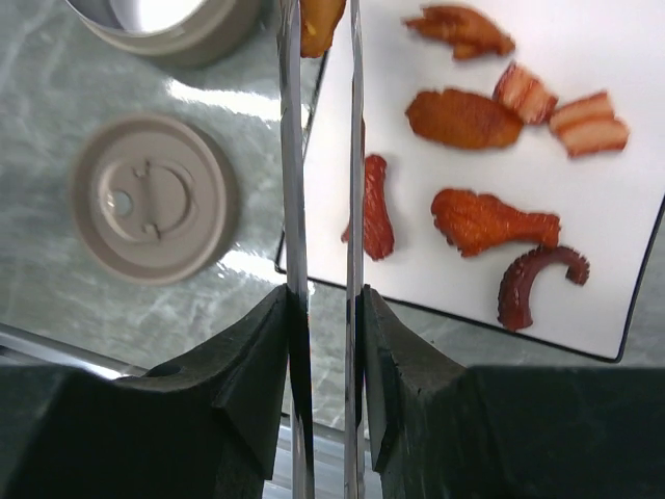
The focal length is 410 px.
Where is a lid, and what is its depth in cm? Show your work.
Pixel: (153, 187)
Endpoints: (105, 125), (200, 267)
Apparent size = √((200 - 105)² + (267 - 125)²) = 171 px
Real size ≈ 11.2 cm
Depth = focal length × real size / apparent size = 410 × 11.2 / 171 = 26.9 cm
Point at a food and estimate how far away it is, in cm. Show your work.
Pixel: (476, 222)
Endpoints: (434, 218), (557, 238)
Apparent size = √((557 - 434)² + (238 - 218)²) = 125 px
Real size ≈ 7.0 cm
Depth = focal length × real size / apparent size = 410 × 7.0 / 125 = 23.0 cm
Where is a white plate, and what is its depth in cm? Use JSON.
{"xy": [585, 46], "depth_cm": 23.1}
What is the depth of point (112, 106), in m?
0.283
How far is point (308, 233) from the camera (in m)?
0.255
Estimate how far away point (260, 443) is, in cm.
7.8
